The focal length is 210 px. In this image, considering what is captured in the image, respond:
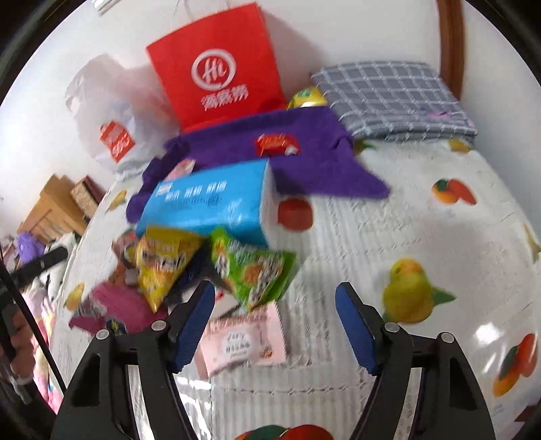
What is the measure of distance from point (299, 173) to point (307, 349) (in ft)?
0.594

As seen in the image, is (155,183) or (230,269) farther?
(155,183)

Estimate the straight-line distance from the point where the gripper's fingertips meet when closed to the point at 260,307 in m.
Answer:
0.050

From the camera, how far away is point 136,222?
297mm

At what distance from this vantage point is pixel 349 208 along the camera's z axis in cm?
22.3

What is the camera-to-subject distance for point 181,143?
15.47 inches

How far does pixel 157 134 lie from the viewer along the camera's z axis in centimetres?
37.3

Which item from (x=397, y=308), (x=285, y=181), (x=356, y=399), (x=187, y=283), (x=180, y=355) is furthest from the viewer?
(x=285, y=181)

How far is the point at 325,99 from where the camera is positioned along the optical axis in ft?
1.078

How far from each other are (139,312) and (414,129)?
1.483 ft

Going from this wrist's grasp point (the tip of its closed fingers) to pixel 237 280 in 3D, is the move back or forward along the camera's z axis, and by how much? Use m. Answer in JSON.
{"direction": "forward", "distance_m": 0.027}

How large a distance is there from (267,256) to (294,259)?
3.2 centimetres

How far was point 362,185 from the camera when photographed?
219 mm

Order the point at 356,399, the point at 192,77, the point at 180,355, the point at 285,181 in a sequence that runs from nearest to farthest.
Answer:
the point at 180,355, the point at 356,399, the point at 285,181, the point at 192,77

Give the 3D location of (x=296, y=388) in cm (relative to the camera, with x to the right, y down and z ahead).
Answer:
(1.7, 12.2, 12.7)

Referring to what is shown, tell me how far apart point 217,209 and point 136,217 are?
21.0cm

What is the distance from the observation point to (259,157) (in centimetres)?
31.9

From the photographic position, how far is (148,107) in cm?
33.2

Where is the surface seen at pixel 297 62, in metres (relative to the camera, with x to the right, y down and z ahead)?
(0.052, -0.378, 0.356)

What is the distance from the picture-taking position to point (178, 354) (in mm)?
62

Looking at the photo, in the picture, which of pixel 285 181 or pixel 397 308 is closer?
pixel 397 308

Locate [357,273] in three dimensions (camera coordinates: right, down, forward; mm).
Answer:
(75, 39, 177)

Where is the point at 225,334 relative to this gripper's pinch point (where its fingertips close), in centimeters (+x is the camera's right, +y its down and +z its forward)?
(-4.0, 4.5, 1.7)

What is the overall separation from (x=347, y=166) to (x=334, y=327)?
0.547 ft

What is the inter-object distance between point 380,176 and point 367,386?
0.240 meters

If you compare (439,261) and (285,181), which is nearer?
(439,261)

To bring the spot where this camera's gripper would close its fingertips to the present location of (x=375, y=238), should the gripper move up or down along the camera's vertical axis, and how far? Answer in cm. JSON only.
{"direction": "up", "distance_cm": 2.8}
